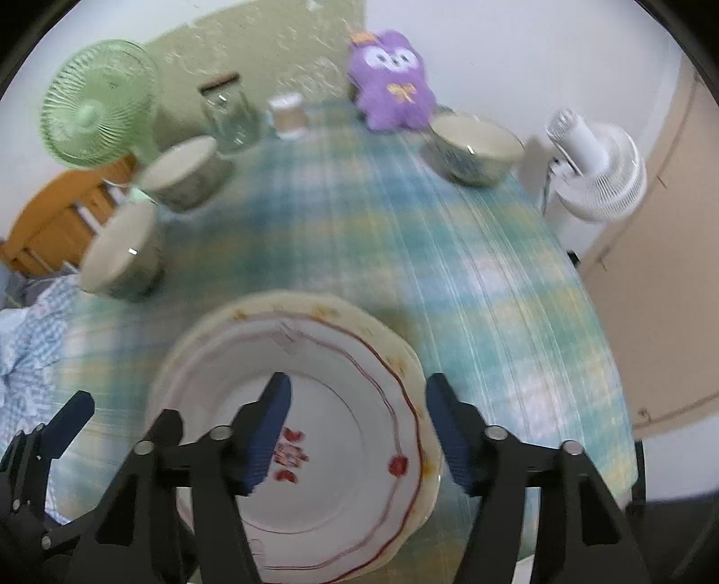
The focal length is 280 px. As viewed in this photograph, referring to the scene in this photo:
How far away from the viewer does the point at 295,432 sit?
0.540 ft

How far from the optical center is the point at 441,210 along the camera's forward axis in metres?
0.292

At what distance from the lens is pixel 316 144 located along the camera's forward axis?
37.5cm

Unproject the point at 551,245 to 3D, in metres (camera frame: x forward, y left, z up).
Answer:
(0.265, -0.230, 0.073)

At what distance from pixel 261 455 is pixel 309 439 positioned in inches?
3.67

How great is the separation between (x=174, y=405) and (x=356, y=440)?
0.127 meters

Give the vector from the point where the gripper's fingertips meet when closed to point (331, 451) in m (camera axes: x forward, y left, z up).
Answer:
(0.028, 0.018, -0.054)

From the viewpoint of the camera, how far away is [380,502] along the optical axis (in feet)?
0.408

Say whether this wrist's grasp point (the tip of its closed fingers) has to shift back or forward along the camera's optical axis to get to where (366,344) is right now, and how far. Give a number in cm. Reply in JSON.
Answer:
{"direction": "forward", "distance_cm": 3.8}

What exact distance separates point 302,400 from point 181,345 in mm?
104

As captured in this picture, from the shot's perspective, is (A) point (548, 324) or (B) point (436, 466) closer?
(B) point (436, 466)

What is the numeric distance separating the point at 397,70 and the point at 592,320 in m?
0.445

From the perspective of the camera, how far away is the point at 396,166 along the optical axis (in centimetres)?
33.6

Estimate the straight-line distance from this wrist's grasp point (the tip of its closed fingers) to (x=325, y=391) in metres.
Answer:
0.055

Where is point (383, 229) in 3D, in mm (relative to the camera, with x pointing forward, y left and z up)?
(279, -27, 81)

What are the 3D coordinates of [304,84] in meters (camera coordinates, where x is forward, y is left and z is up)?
(0.404, 0.104, 0.438)

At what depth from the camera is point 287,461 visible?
15.5 cm

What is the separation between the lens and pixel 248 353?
17.8 centimetres

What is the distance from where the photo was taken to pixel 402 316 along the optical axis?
0.755 feet

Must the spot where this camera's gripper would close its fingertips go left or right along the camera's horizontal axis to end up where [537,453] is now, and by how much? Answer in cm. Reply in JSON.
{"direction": "right", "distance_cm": 5.5}

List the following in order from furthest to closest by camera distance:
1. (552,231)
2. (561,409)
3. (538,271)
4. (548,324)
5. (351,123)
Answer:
1. (351,123)
2. (552,231)
3. (538,271)
4. (548,324)
5. (561,409)

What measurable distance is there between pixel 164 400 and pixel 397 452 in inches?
6.31

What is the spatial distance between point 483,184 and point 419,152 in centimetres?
10.7

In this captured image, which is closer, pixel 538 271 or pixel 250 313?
pixel 250 313

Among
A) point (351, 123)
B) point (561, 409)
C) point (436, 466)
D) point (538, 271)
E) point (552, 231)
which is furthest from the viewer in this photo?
point (351, 123)

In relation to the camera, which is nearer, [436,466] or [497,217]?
[436,466]

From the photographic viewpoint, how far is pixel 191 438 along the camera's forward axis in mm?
151
